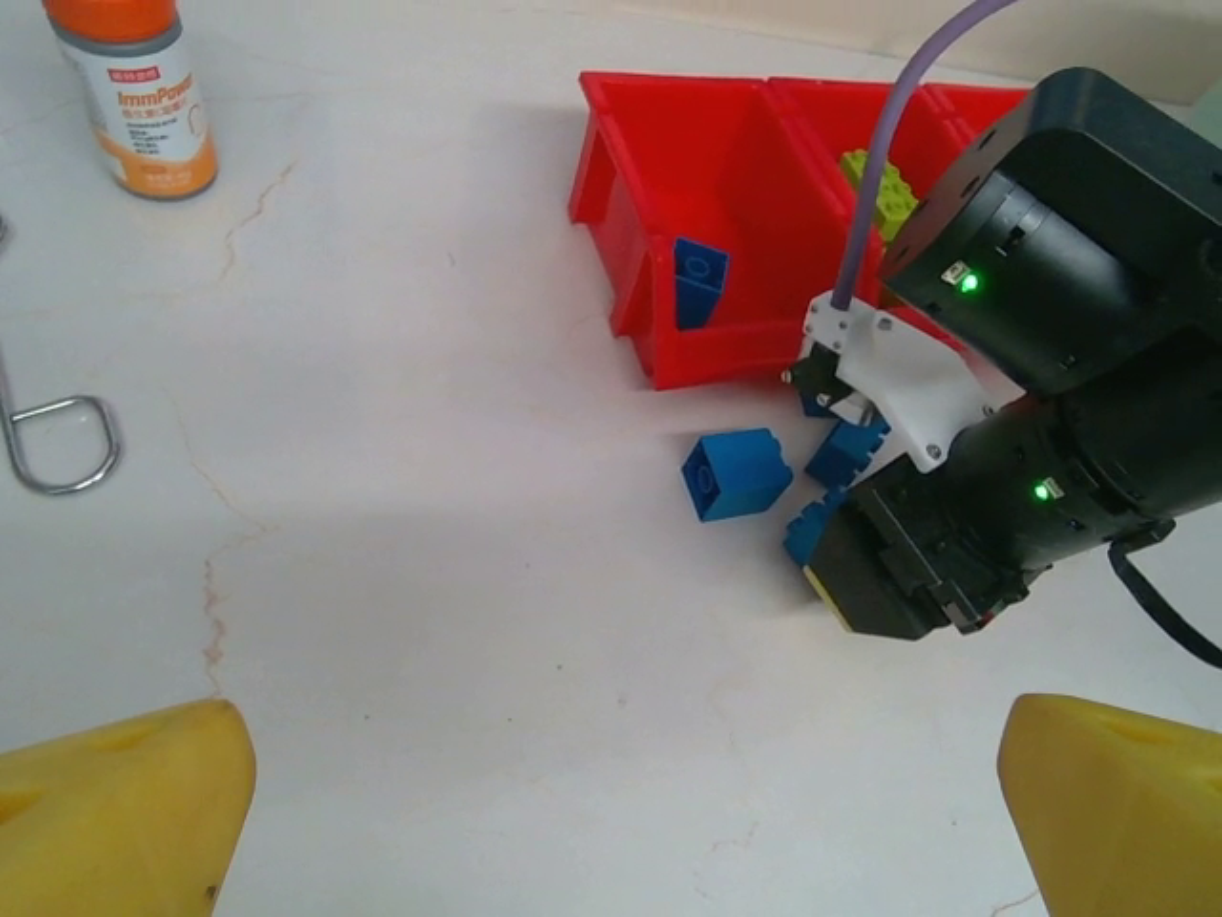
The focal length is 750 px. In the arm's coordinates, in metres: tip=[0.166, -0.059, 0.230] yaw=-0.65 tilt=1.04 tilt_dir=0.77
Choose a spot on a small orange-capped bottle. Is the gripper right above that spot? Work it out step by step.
Small orange-capped bottle: pixel (125, 48)
Going straight down, the gripper lands at: (478, 868)
Gap right in the picture ≈ -0.190 m
Gap up in the picture ≈ 0.309 m
Picture right, in the arm's axes = (cos(yaw), sin(yaw)) = (cos(-0.65), sin(-0.65)) = (0.796, -0.605)
Picture up, in the arm's axes = (-sin(yaw), cos(yaw)) = (0.605, 0.796)
Move = gap right × picture right + gap up × picture up = -0.190 × (0.796, -0.605) + 0.309 × (0.605, 0.796) = (0.036, 0.361) m
Goal = tip + move = (0.166, -0.059) + (0.036, 0.361) = (0.202, 0.302) m
Distance to move = √(0.036² + 0.361²) = 0.363 m
Lined up (within 0.02 m)? 0.363 ≥ 0.02, so no
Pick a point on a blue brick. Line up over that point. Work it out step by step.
Blue brick: pixel (736, 472)
Going straight down, the gripper lands at: (478, 868)
Gap right in the picture ≈ 0.103 m
Gap up in the picture ≈ 0.164 m
Picture right, in the arm's axes = (cos(yaw), sin(yaw)) = (cos(-0.65), sin(-0.65)) = (0.796, -0.605)
Picture up, in the arm's axes = (-sin(yaw), cos(yaw)) = (0.605, 0.796)
Move = gap right × picture right + gap up × picture up = 0.103 × (0.796, -0.605) + 0.164 × (0.605, 0.796) = (0.181, 0.068) m
Goal = tip + move = (0.166, -0.059) + (0.181, 0.068) = (0.347, 0.009) m
Distance to move = √(0.181² + 0.068²) = 0.193 m
Lined up before moving (within 0.02 m)? 0.193 ≥ 0.02, so no
